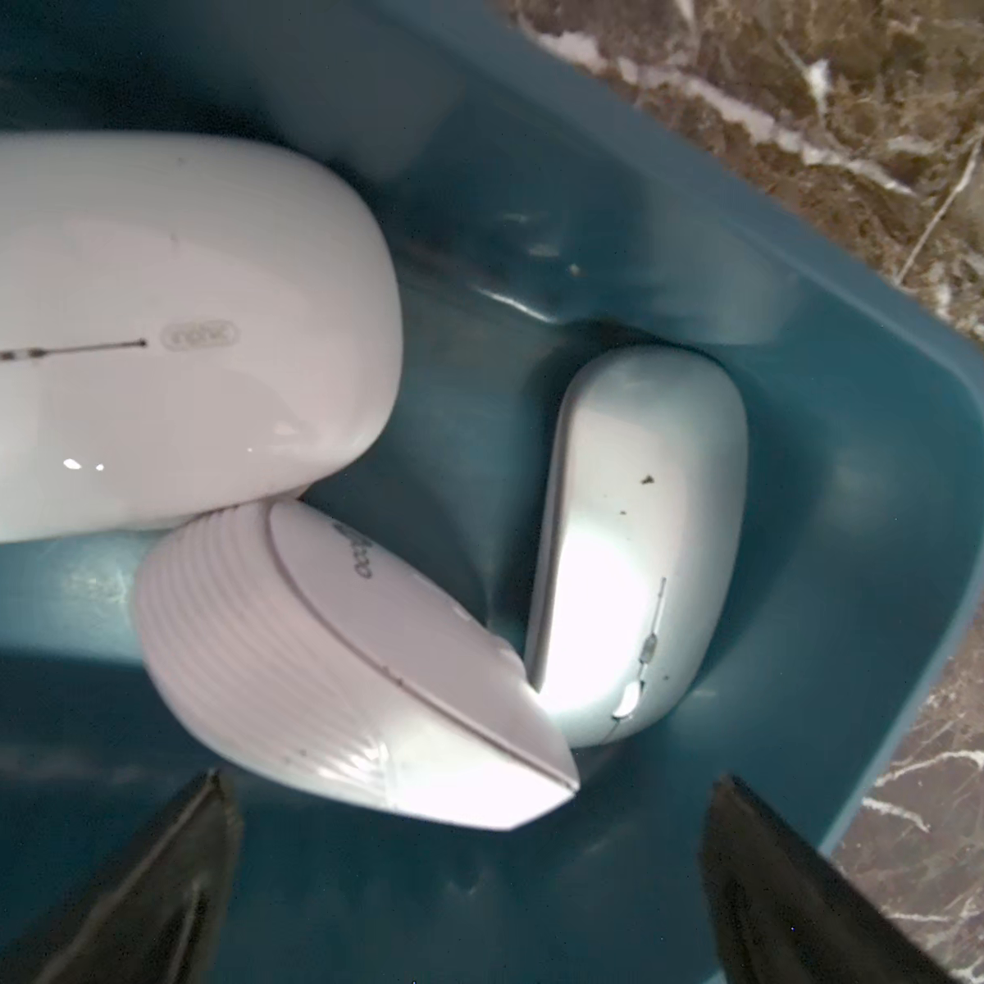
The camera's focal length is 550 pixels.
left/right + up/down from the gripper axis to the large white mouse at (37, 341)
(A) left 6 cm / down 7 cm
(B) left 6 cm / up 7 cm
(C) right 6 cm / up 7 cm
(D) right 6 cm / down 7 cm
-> (B)
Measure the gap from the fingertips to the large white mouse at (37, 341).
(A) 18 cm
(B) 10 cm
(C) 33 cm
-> (B)
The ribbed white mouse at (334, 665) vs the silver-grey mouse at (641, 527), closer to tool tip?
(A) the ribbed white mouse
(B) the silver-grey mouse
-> (A)
